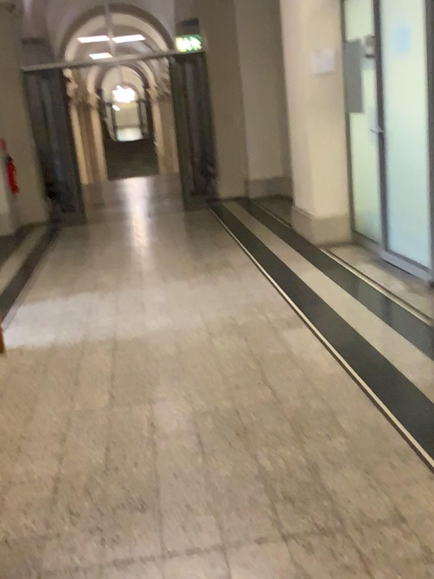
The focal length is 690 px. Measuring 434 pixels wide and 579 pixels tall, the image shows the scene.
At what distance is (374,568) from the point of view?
2093 millimetres

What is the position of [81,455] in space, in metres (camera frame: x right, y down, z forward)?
(-0.58, 0.71, 2.93)

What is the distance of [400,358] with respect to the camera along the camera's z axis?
364 cm

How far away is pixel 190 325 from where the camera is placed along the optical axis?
4510 mm

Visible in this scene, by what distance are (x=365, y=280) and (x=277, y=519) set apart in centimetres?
295

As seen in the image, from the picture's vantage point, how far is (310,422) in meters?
3.04

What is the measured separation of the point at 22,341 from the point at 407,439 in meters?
2.69

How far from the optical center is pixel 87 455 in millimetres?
2927

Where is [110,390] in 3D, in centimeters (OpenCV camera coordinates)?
(-56, 53, 361)

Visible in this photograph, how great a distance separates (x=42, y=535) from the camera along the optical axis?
238cm

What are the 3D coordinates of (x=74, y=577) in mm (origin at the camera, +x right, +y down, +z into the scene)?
(-449, 908, 2157)

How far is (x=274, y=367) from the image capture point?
12.1 ft

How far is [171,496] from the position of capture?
8.37ft

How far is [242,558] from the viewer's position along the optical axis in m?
2.18
